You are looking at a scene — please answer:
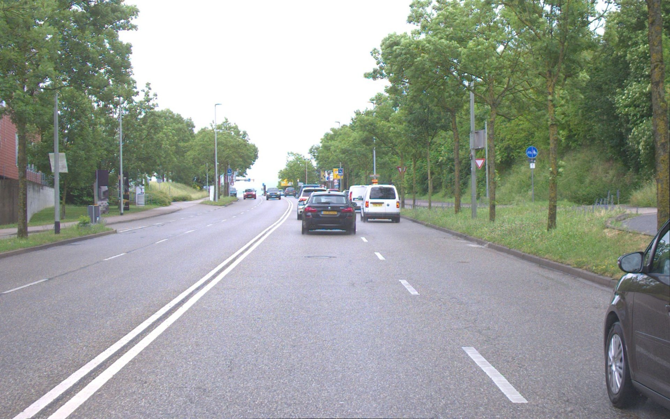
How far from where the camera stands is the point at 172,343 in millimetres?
12031

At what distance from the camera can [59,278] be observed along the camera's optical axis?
22.0 m

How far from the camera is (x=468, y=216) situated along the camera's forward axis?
1829 inches

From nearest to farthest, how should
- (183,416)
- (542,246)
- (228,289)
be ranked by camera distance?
(183,416)
(228,289)
(542,246)

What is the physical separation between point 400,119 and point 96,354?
189 feet

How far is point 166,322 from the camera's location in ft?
45.4

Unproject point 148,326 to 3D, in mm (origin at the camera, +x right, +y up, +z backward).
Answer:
(-2059, -1348, -13385)

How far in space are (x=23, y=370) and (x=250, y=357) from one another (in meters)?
2.02

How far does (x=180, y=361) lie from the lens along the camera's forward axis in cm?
1073

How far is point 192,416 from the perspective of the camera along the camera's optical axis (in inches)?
320

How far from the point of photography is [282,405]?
847 centimetres

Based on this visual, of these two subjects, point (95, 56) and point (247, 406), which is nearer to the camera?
point (247, 406)

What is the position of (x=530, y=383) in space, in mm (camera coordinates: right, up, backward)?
(1594, -1428, -9632)

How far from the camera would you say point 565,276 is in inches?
846

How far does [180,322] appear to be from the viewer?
45.6ft

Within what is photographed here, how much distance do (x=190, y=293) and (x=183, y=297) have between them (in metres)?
0.48

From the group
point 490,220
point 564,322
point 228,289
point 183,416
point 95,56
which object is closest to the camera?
point 183,416

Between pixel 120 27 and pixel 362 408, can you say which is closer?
pixel 362 408

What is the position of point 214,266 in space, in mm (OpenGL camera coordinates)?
(-2398, -1219, -24136)

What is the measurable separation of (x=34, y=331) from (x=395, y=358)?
181 inches

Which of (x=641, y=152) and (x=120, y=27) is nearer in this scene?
(x=120, y=27)

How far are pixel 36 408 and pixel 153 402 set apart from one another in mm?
835

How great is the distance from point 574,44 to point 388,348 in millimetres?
18935
